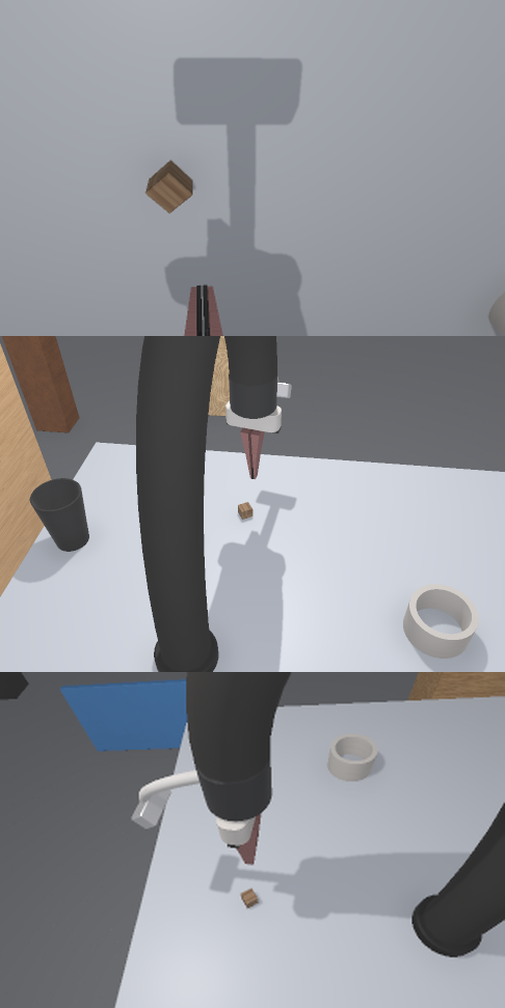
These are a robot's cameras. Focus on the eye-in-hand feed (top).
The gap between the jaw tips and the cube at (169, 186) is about 8.0 centimeters.
